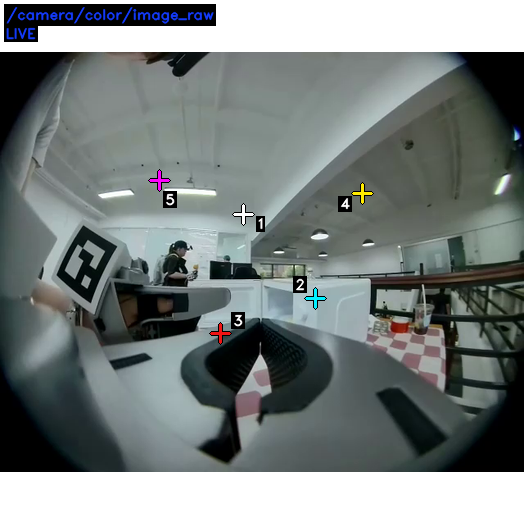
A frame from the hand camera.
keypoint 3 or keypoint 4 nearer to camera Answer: Keypoint 3
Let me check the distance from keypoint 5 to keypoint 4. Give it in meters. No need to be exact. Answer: 5.7 meters
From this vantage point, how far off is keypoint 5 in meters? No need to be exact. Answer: 2.6 meters
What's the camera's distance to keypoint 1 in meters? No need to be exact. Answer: 3.8 meters
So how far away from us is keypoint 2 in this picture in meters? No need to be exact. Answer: 0.3 meters
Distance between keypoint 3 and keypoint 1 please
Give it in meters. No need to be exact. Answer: 4.1 meters
